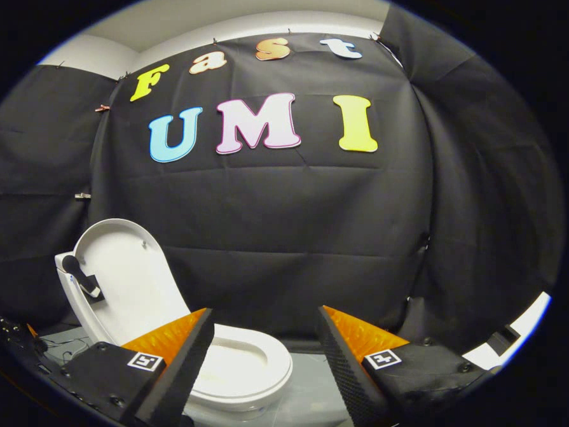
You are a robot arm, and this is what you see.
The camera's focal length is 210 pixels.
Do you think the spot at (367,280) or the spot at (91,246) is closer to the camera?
spot at (91,246)

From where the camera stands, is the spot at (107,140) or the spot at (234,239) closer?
spot at (234,239)

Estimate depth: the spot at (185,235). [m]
0.837

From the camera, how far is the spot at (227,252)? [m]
0.808

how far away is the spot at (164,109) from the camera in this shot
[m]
0.905

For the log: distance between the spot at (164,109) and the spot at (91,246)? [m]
0.981

